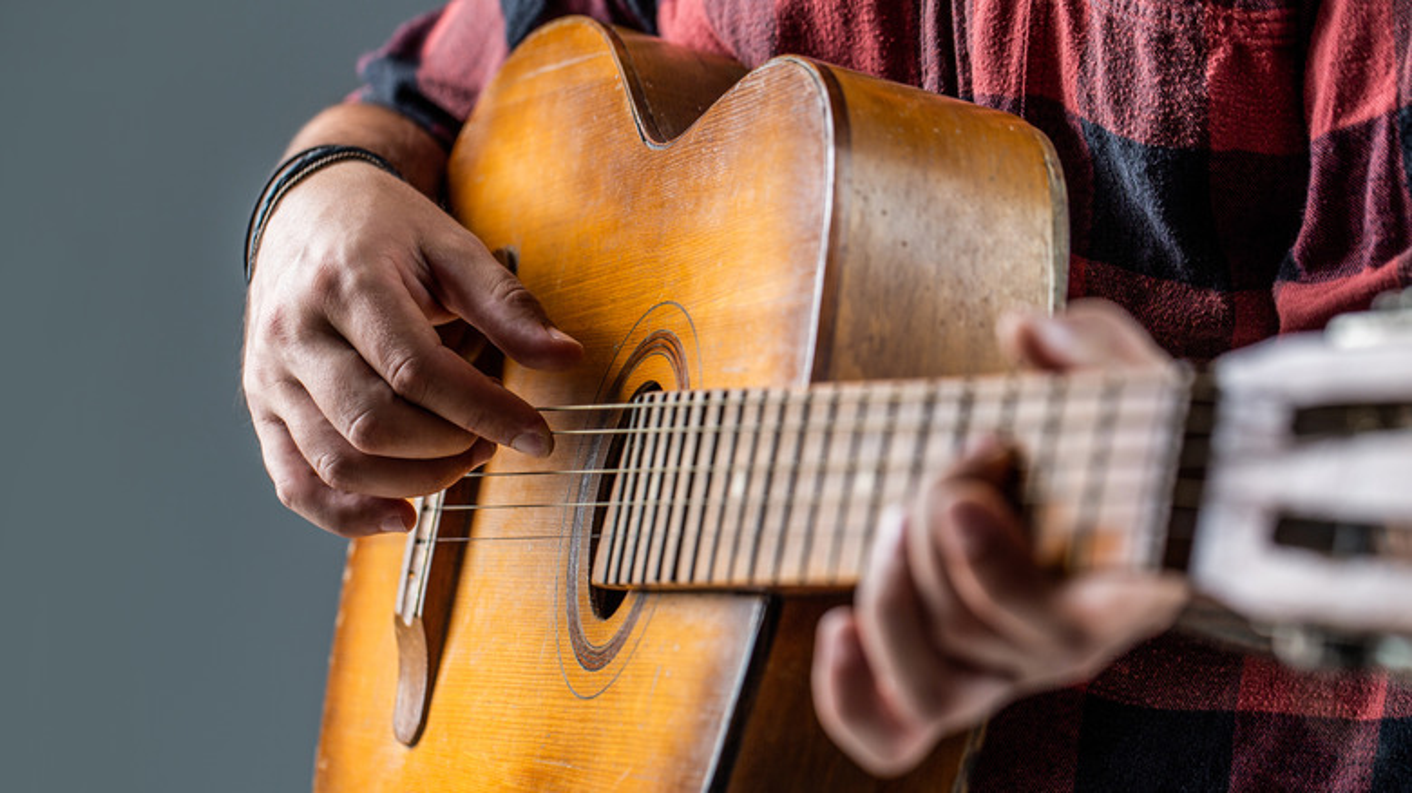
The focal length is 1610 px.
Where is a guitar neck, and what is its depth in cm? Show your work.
Pixel: (880, 457)
Edge pixels: (609, 500), (1179, 446)
Apparent size = sqrt((1179 - 609)**2 + (500 - 446)**2) = 573 px
Real size ~ 32.1 cm
Depth = focal length * real size / apparent size = 1610 * 32.1 / 573 = 90.2 cm
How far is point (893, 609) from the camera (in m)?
0.818
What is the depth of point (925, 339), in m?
1.019
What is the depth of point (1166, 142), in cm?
118.1
